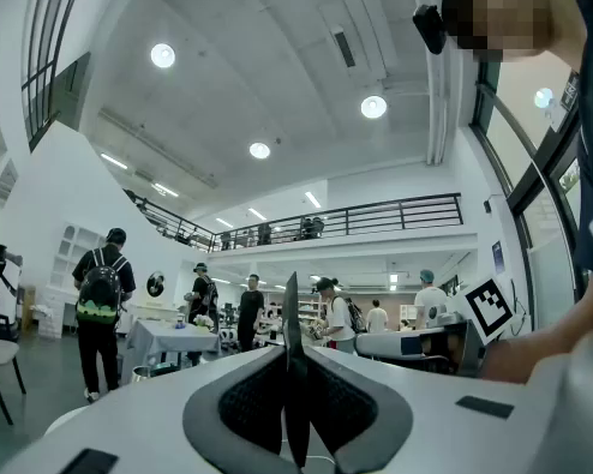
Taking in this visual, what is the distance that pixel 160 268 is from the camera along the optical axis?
3954 millimetres

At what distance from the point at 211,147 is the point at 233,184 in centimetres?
216.3

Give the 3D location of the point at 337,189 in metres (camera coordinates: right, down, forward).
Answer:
(1.413, -1.661, 6.109)

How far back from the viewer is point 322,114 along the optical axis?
508.3 centimetres

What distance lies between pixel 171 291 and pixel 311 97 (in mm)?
6659

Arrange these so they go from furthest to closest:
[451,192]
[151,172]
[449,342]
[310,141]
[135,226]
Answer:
1. [151,172]
2. [310,141]
3. [451,192]
4. [135,226]
5. [449,342]

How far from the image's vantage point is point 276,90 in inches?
176.60

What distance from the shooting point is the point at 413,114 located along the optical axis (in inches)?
174.50

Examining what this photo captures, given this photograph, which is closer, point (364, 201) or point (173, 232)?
point (364, 201)

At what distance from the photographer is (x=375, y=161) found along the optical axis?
5.567m

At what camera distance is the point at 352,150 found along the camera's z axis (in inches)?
233.07

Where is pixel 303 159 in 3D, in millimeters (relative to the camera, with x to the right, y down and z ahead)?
(256, -2991, 6730)

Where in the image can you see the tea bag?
(292, 309)

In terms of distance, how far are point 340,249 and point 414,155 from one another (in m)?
3.896

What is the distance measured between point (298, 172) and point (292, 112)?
2202 millimetres

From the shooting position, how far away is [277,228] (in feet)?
21.777

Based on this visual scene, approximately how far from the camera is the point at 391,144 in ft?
17.510
